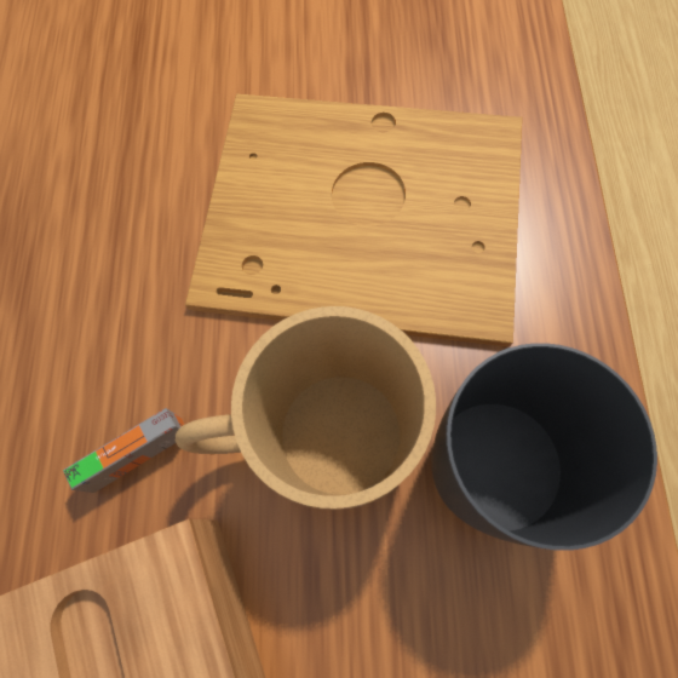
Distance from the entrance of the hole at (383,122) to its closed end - 0.4 centimetres
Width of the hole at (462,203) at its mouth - 1.1 centimetres
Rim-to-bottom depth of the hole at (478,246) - 0.3 centimetres
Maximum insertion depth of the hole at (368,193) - 0.4 centimetres
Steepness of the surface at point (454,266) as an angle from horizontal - 0°
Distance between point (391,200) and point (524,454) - 18.8 centimetres
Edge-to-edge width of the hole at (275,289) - 0.7 centimetres
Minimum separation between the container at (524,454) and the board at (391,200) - 3.7 centimetres
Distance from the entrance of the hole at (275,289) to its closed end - 0.6 centimetres
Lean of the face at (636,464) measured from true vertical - 1°
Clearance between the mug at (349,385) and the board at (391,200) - 2.8 centimetres
